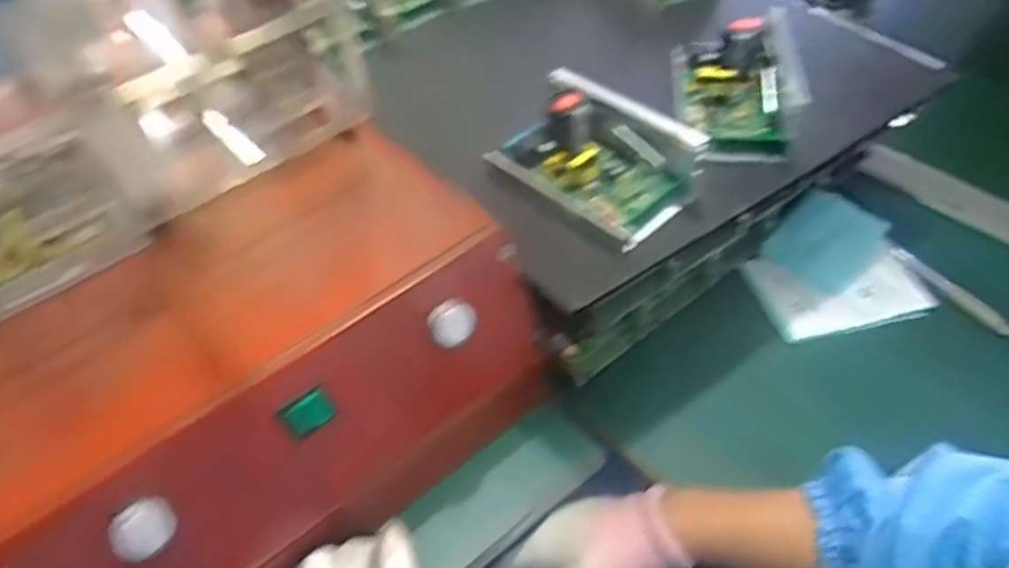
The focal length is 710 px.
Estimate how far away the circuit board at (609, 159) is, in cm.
49.8
